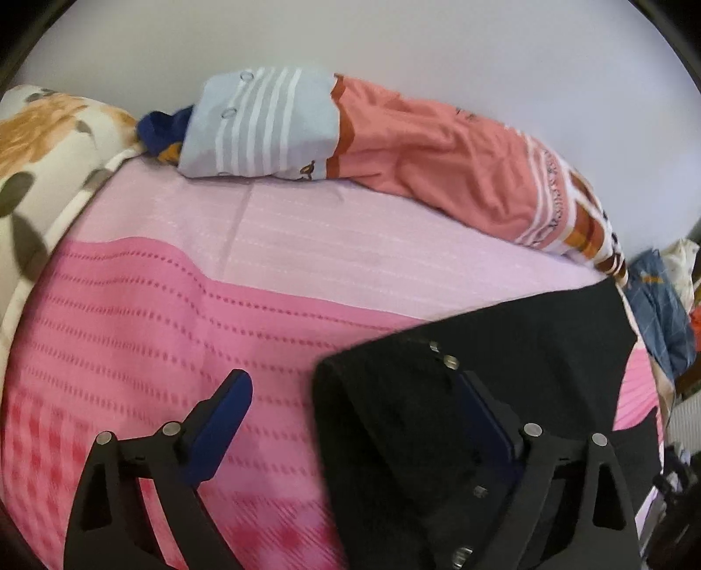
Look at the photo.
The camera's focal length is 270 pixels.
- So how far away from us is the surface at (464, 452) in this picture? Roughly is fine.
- Somewhere near 13 centimetres.
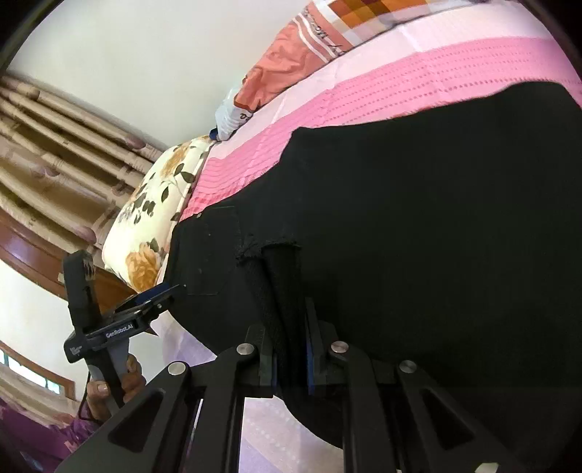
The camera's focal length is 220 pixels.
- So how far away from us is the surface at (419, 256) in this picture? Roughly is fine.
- Somewhere near 10 centimetres.
